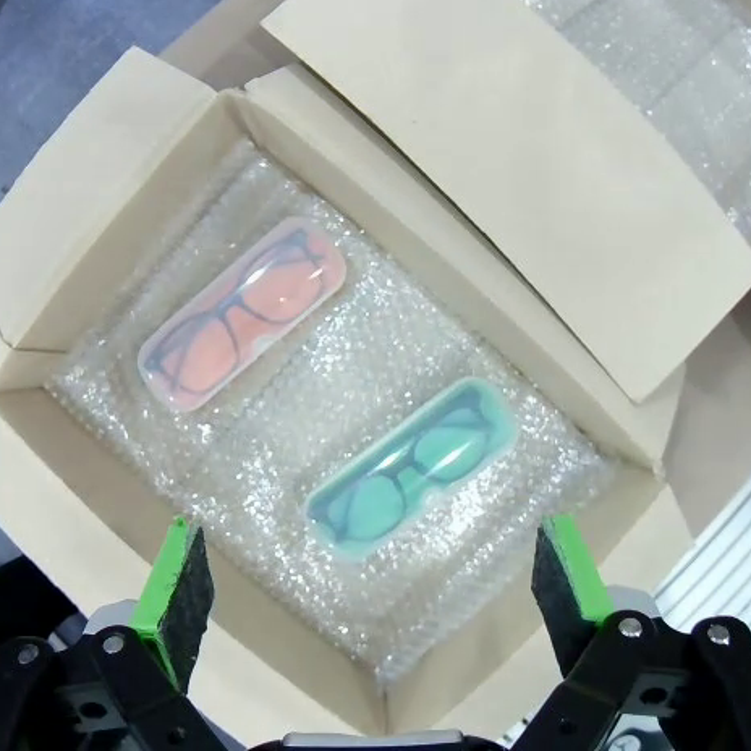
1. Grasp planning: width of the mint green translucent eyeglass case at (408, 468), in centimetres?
It measures about 4.7 centimetres.
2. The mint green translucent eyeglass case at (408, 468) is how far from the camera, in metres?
I'd say 0.379 metres.
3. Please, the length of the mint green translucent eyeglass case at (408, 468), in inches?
That's around 5.9 inches.
